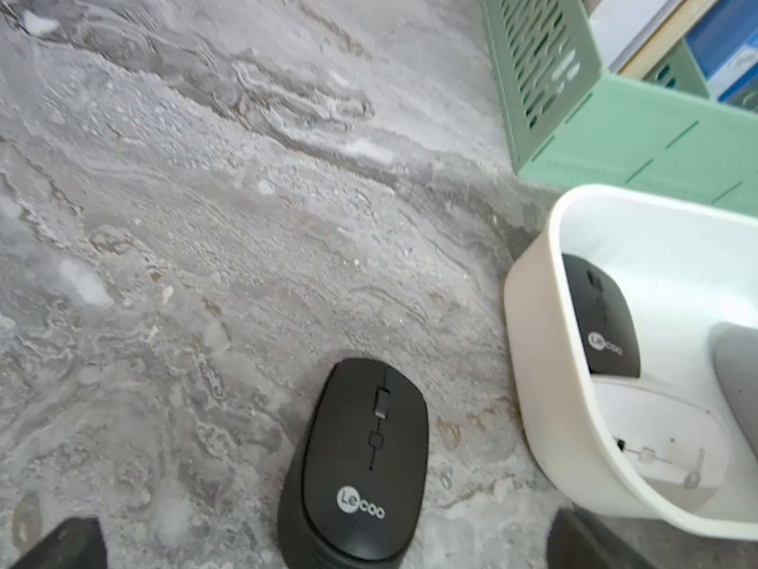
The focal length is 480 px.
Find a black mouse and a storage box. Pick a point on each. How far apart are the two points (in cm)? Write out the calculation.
Black mouse: pixel (349, 508), depth: about 18.8 cm
Storage box: pixel (702, 266), depth: about 31.4 cm
Gap in the image plane: about 25.5 cm
Depth gap = 31.4 - 18.8 = 12.6 cm
Total distance = sqrt(gap in the image plane^2 + depth gap^2) = sqrt(25.5^2 + 12.6^2) = 28.4 cm
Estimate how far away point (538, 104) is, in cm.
33.1
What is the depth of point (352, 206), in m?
0.296
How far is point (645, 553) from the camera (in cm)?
23.9
